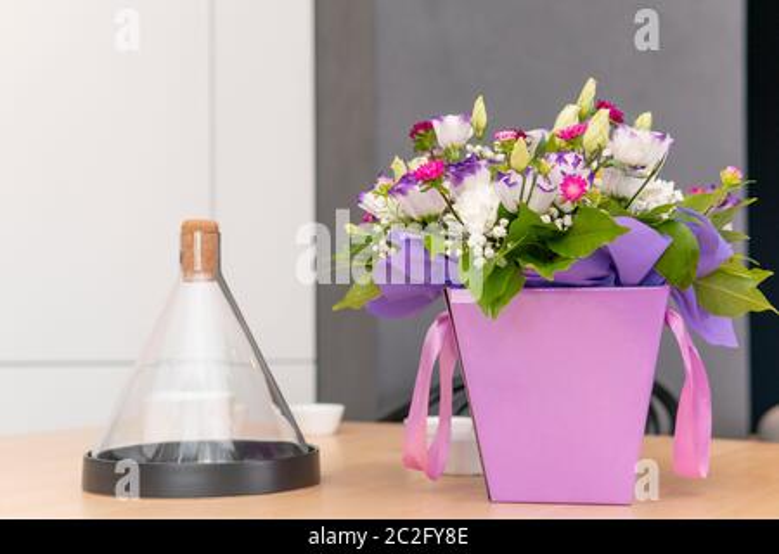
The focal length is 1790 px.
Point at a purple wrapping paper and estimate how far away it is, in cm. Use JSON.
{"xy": [596, 270], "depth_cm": 154.2}
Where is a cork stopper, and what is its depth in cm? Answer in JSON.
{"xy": [199, 250], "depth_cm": 170.8}
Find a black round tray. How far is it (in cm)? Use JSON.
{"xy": [199, 475], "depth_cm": 161.6}
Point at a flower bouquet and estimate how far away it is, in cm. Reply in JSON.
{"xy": [553, 291], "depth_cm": 154.8}
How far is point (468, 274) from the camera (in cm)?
152.6
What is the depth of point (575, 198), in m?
1.48
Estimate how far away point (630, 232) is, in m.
1.51
